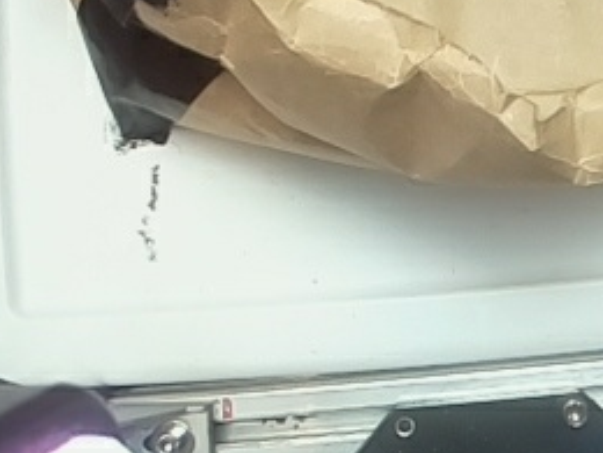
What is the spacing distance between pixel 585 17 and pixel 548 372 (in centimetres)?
13.7

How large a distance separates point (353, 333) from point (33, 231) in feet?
0.429

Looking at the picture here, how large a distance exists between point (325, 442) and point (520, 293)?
0.306 feet

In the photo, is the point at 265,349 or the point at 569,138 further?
the point at 265,349

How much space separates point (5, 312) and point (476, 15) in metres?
0.216

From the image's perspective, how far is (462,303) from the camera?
288 mm

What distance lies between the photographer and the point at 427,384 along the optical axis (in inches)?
11.52

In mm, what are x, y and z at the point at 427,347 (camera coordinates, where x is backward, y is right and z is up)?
(-290, 47, -46)

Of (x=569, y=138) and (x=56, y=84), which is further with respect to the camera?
(x=56, y=84)

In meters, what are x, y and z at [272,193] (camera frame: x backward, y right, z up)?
(-0.298, -0.012, 0.012)

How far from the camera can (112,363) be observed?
30.6 cm

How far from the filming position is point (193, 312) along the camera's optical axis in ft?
0.989

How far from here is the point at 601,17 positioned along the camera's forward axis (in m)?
0.280

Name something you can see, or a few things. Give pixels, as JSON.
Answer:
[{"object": "paper bag", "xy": [395, 82]}]

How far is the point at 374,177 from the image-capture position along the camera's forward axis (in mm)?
292

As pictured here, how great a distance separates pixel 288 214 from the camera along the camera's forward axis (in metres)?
0.297

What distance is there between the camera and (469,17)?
0.942ft
